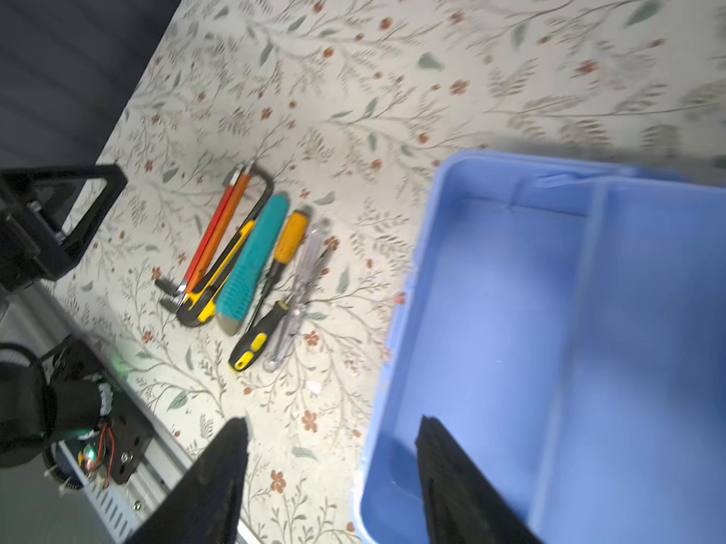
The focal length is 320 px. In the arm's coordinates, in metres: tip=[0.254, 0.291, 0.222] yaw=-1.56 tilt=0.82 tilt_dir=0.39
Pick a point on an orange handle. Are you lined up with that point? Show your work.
Orange handle: at (235, 197)
Spot straight below the gripper: (416, 378)
Gap right in the image: about -0.207 m
Gap up in the image: about 0.196 m
Image right, in the arm's axes = (cos(yaw), sin(yaw)) = (cos(-1.56), sin(-1.56)) = (0.011, -1.000)
Image up, in the arm's axes = (-sin(yaw), cos(yaw)) = (1.000, 0.011)
Move = gap right * image right + gap up * image up = -0.207 * (0.011, -1.000) + 0.196 * (1.000, 0.011) = (0.194, 0.209) m
Goal = tip + move = (0.254, 0.291) + (0.194, 0.209) = (0.448, 0.500) m
Length of the move = sqrt(0.194^2 + 0.209^2) = 0.285 m
Lined up (within 0.02 m)? 0.285 >= 0.02, so no
